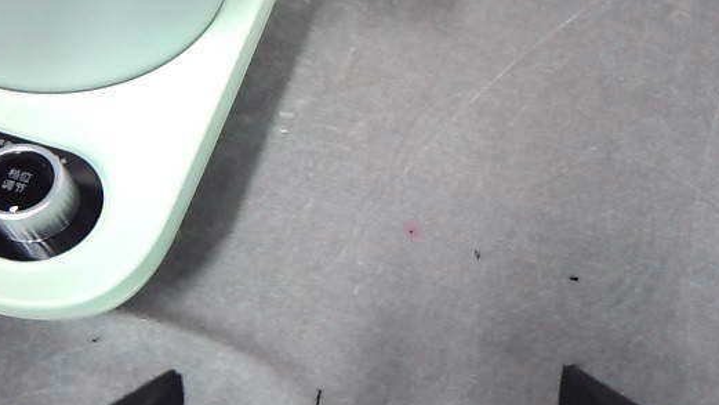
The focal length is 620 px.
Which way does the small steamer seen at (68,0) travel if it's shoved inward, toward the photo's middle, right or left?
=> right
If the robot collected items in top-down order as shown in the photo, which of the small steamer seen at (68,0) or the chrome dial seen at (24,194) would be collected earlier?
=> the small steamer
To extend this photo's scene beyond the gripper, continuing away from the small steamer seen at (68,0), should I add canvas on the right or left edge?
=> right
